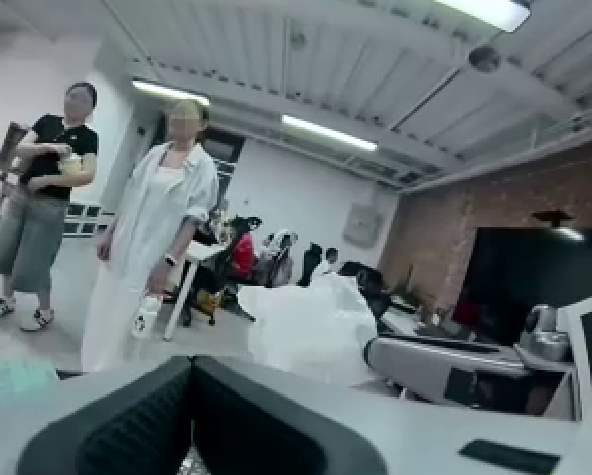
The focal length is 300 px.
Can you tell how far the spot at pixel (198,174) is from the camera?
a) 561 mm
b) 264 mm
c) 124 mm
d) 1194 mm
d

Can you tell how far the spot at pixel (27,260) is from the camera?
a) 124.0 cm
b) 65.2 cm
a

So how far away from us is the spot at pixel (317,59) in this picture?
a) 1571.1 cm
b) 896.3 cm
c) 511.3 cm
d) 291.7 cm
d

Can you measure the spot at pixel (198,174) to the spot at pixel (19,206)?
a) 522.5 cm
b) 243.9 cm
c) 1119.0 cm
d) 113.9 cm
d

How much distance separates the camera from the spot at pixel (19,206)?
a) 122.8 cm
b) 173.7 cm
a

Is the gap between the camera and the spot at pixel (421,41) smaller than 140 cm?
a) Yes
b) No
b

